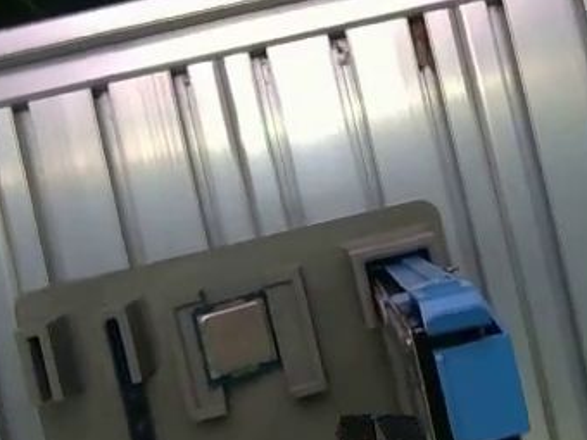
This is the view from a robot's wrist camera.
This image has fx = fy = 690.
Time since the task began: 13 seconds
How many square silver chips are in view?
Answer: There is one square silver chip.
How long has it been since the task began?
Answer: It has been 13 seconds since the task began.
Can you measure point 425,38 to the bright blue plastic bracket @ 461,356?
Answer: 8.0 inches
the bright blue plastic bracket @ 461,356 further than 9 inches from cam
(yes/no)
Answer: No
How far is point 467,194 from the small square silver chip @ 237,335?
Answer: 5.1 inches
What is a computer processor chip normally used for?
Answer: It carries out the instructions that make a computer run.
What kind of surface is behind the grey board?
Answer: A ribbed metal surface
